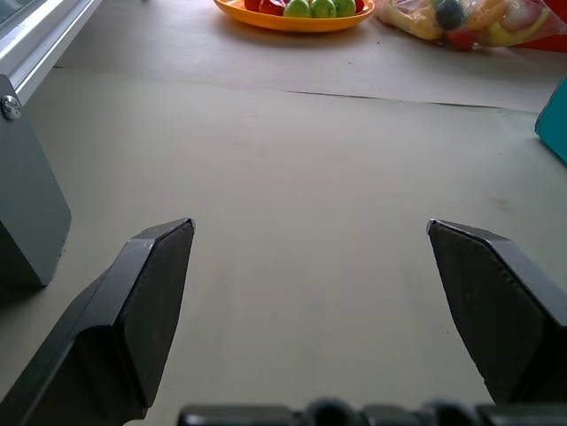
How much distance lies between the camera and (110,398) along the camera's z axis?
0.205 ft

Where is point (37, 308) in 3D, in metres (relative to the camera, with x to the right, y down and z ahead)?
(-0.088, 0.034, 0.125)

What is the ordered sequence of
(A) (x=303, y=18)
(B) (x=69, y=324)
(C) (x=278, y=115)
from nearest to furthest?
(B) (x=69, y=324) → (C) (x=278, y=115) → (A) (x=303, y=18)

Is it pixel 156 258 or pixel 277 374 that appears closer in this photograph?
pixel 156 258

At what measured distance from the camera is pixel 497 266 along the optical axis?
73 millimetres

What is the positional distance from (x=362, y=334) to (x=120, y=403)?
0.289 ft

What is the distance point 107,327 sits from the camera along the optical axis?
0.190 feet

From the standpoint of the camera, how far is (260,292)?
0.141m

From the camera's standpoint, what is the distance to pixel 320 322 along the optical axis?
13.4 cm

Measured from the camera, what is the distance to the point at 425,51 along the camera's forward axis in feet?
1.226

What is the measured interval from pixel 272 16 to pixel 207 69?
11.0cm

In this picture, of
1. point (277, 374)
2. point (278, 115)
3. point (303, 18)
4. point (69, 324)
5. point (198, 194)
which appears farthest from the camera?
point (303, 18)

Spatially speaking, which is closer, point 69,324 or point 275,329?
point 69,324

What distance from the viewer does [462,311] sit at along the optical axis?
85mm

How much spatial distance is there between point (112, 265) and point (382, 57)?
352mm

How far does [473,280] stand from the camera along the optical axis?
0.267 feet

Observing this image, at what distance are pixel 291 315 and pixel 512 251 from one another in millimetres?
82

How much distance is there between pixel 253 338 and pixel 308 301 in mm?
26

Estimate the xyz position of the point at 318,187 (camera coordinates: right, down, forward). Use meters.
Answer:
(0.020, -0.014, 0.194)

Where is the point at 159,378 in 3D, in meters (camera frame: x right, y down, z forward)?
(-0.026, 0.035, 0.075)

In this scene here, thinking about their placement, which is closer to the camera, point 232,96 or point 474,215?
point 474,215

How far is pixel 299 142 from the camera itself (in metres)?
0.224
